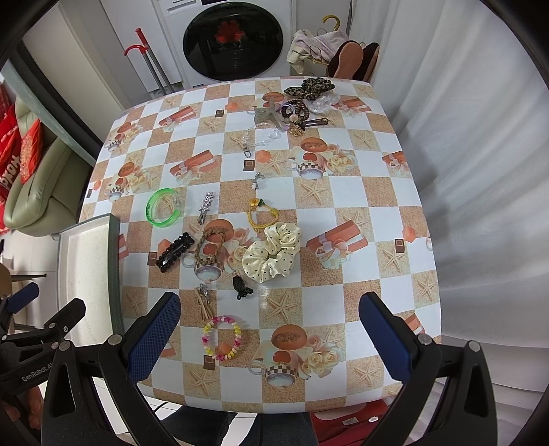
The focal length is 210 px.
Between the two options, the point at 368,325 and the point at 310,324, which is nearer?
the point at 368,325

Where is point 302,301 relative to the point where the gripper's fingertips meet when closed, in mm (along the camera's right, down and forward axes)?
(49, 66, 176)

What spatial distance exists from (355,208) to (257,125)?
26.5cm

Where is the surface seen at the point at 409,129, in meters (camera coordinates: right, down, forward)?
(0.430, -0.321, 0.482)

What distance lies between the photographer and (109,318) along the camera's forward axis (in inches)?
11.82

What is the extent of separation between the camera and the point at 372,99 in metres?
0.424

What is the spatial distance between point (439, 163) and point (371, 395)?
2.002ft

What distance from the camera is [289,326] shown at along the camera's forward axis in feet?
0.971

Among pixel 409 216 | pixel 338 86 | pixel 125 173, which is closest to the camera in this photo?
pixel 409 216

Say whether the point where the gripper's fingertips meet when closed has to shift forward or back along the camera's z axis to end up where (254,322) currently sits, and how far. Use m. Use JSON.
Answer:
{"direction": "forward", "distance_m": 0.171}

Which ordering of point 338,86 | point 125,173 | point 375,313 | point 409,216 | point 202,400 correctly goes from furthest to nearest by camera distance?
point 338,86, point 125,173, point 409,216, point 202,400, point 375,313

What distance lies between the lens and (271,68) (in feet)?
2.882

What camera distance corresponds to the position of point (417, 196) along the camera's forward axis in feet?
1.134

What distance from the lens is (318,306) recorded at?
0.989ft

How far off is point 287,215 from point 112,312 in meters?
0.357

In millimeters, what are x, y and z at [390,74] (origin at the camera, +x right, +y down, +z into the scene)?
(436, -573, 496)

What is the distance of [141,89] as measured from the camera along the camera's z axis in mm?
826

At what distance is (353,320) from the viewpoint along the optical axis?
0.955 ft

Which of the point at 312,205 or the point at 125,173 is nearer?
the point at 312,205

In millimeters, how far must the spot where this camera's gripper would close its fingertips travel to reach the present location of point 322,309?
204

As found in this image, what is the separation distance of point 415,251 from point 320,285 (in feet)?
0.625

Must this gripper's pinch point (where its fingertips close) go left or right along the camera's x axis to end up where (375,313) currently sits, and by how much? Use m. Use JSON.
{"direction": "right", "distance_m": 0.049}

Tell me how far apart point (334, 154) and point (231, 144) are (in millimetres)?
207

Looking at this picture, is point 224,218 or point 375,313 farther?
point 224,218

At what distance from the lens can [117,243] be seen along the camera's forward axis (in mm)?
344

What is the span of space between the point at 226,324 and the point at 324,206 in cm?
25.0

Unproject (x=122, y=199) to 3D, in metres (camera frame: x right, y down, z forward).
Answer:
(-0.322, -0.075, 0.378)
